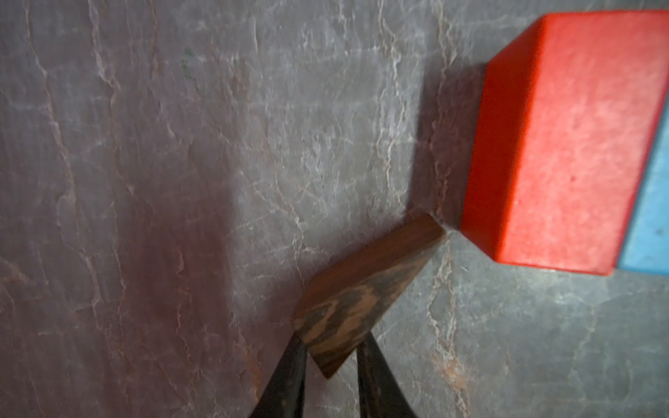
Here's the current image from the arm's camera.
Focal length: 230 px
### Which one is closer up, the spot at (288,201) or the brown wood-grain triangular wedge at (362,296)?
the brown wood-grain triangular wedge at (362,296)

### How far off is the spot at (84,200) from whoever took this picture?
0.128m

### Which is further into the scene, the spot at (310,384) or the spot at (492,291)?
the spot at (310,384)

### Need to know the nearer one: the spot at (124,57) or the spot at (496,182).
the spot at (496,182)

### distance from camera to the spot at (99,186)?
0.125m

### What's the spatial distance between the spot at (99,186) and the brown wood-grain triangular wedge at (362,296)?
0.147m

